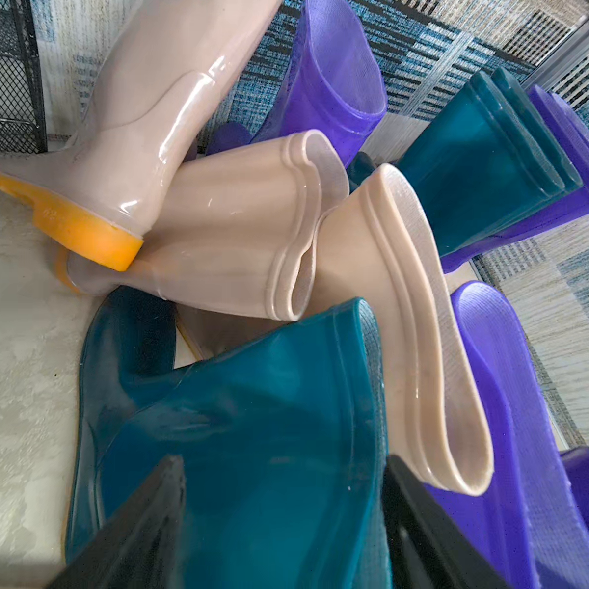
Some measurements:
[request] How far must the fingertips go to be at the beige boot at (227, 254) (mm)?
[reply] Looks like 159 millimeters.
